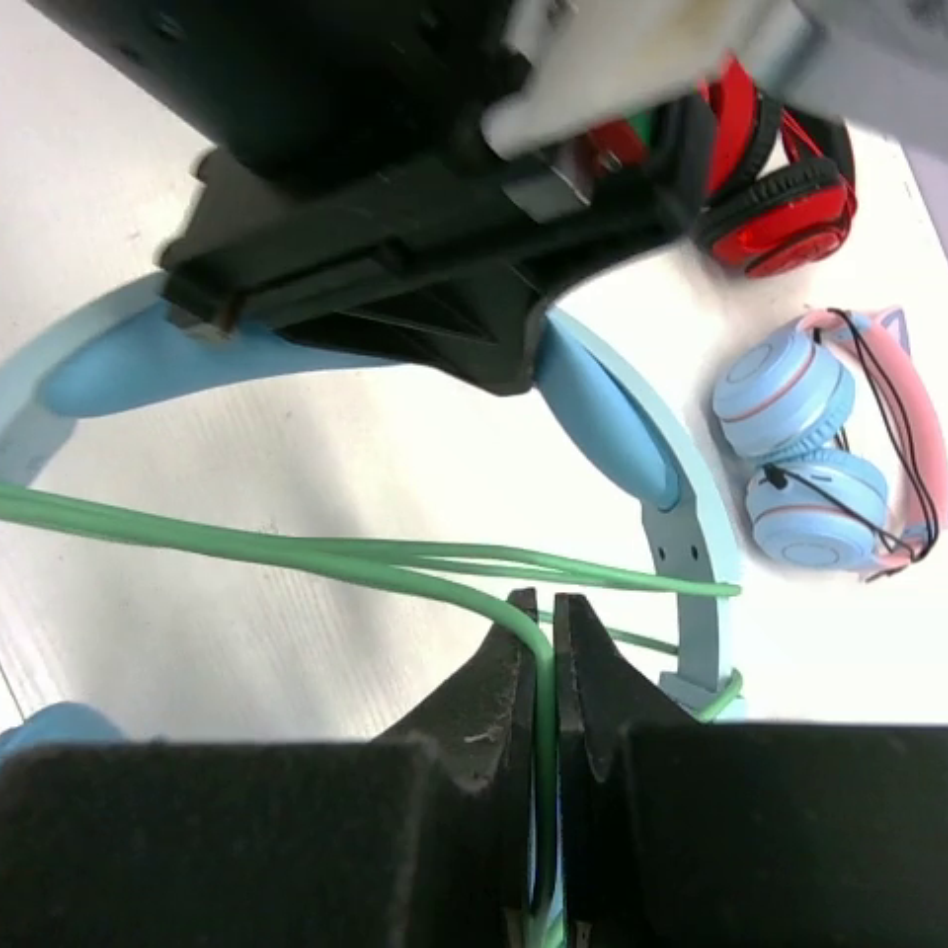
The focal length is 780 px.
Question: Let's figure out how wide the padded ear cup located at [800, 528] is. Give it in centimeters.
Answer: 7.8 centimeters

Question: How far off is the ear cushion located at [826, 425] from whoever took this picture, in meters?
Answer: I'd estimate 0.432 meters.

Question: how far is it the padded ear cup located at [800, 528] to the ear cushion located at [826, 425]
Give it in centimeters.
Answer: Around 5.9 centimeters, point to point.

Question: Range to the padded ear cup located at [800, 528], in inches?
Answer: Maybe 17.2 inches.

